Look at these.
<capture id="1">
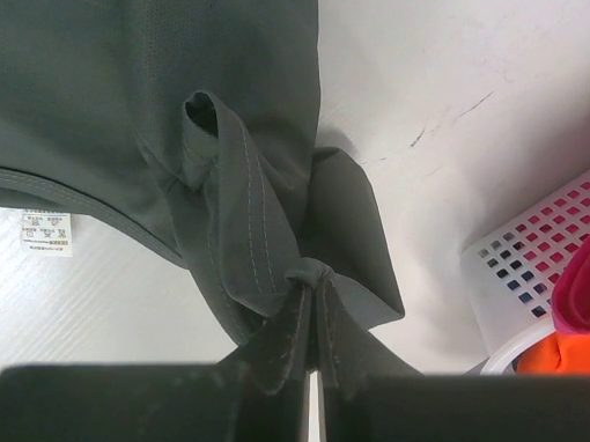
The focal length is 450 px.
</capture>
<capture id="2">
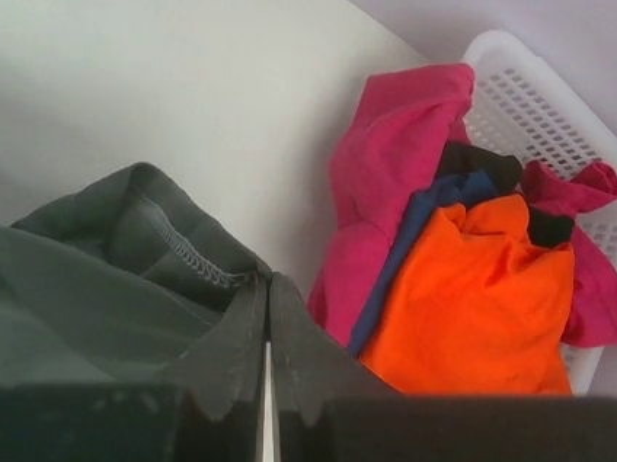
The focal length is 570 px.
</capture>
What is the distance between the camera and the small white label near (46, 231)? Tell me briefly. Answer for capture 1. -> About 24.0 centimetres.
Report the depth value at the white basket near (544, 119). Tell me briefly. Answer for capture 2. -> Around 53.6 centimetres.
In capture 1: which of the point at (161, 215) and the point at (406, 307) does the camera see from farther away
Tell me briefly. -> The point at (406, 307) lies farther out.
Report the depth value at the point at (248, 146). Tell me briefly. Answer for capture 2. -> Maybe 46.9 centimetres.
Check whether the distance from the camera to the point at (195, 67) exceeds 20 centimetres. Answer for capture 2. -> yes
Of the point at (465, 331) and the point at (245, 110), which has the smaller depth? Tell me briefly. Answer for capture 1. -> The point at (245, 110) is closer to the camera.
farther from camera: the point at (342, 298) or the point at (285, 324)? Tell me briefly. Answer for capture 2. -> The point at (342, 298) is deeper.
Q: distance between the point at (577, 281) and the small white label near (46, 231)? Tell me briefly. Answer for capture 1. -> About 27.8 centimetres, straight-line.
